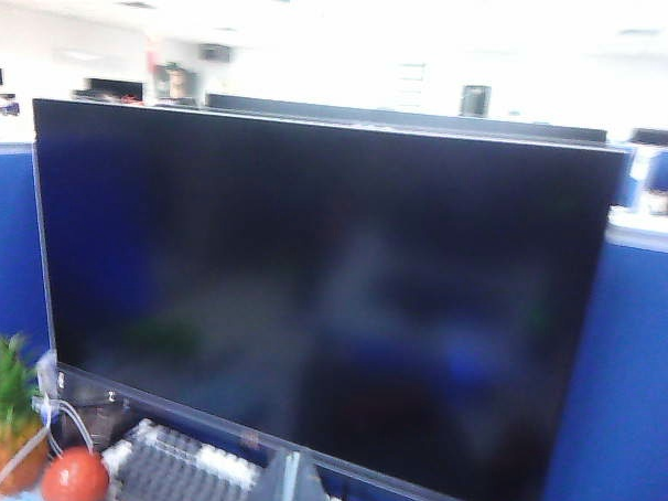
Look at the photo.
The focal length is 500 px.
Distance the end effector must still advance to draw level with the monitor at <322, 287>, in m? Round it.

0.34 metres

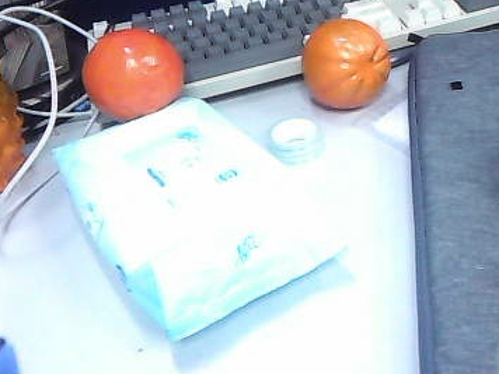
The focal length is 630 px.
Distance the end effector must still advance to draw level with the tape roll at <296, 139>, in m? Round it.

0.35 metres

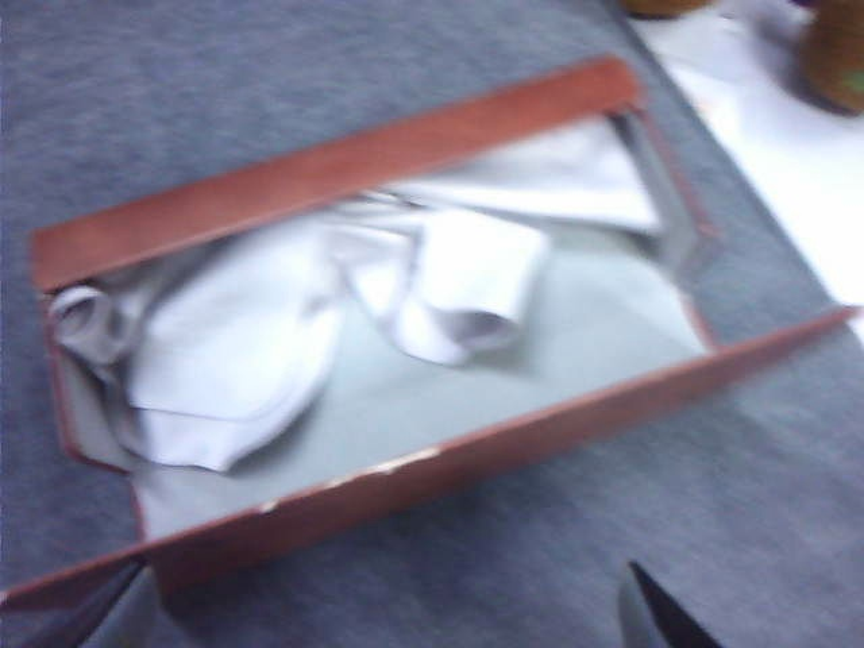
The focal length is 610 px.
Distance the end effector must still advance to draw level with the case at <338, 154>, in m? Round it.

0.09 metres

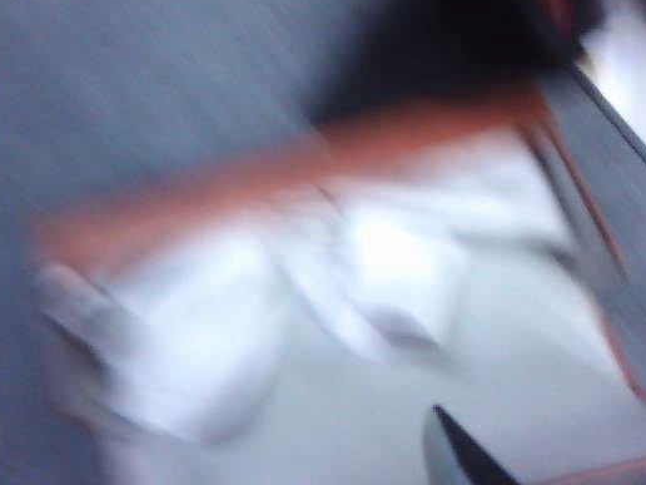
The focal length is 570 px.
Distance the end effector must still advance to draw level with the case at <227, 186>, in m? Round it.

0.09 metres

